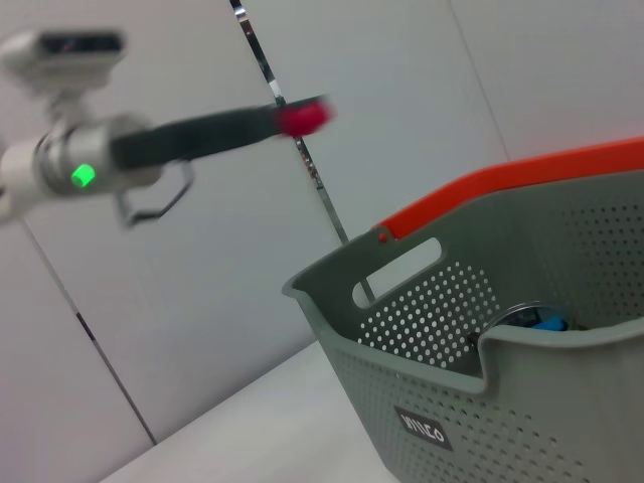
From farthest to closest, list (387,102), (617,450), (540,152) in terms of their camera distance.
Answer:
(387,102)
(540,152)
(617,450)

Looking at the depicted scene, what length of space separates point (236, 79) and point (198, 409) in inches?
19.51

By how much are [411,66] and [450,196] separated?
16.4 centimetres

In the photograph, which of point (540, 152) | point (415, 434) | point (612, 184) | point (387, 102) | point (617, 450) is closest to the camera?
point (617, 450)

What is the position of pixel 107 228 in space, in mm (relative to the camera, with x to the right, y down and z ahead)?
(-310, -20, 859)

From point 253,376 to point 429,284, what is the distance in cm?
42.8

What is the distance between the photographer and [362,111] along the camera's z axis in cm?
79.5

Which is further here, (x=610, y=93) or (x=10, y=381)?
(x=10, y=381)

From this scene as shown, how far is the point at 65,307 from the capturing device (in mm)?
845

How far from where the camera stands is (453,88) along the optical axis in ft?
2.091

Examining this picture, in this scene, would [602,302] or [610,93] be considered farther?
[602,302]

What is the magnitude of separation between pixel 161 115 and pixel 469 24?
0.477 m

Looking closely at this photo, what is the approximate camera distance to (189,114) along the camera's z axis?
0.893 metres

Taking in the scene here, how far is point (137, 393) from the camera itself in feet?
2.904

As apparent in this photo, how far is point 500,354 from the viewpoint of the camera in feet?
0.933

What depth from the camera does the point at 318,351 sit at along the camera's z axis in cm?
90.8

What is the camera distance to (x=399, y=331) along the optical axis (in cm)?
60.1

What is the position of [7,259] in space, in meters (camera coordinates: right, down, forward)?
(-0.425, 0.021, 0.816)

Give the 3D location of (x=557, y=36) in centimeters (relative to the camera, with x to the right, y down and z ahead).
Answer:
(18.8, -16.9, 50.4)

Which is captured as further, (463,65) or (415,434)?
(463,65)

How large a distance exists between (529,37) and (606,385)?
37.0 cm

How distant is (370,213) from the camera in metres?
0.902

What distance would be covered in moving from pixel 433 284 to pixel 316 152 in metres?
0.397
